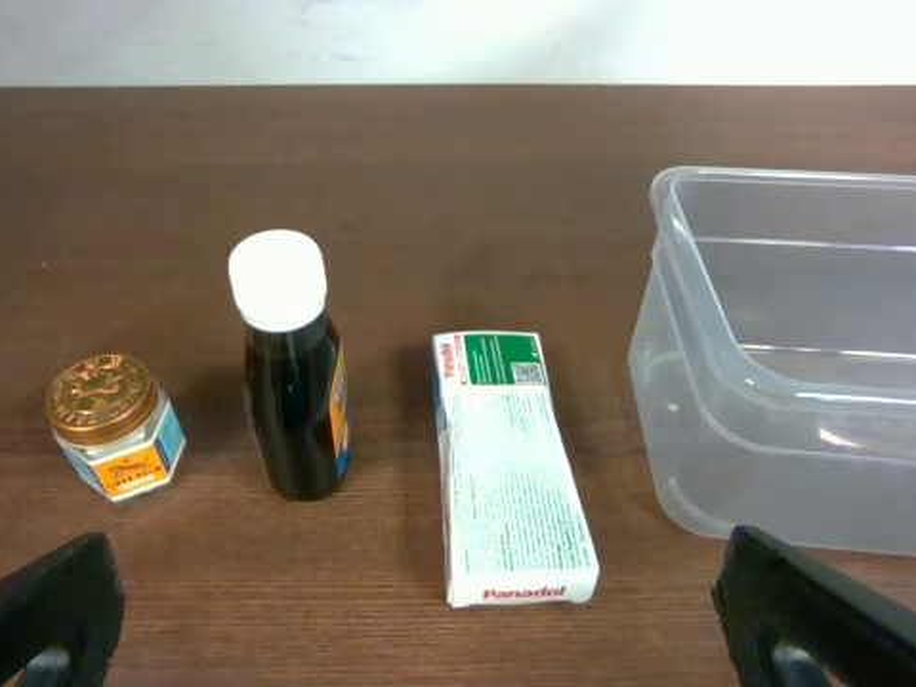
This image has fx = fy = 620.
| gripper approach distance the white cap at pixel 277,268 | 0.12 meters |
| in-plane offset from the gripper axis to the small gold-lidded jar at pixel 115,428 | left by 0.11 meters; down by 0.06 meters |
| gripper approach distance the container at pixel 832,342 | 0.22 meters |
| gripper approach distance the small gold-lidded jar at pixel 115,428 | 0.12 meters |
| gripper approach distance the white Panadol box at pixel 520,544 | 0.10 meters |
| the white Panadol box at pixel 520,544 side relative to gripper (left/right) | right |
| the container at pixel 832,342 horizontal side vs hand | right |
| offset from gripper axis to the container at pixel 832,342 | right by 0.21 meters; down by 0.07 meters |
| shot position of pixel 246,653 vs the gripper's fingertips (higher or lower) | lower |
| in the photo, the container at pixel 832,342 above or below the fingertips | above |
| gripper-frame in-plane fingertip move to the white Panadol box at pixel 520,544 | right by 0.03 meters; down by 0.09 meters |
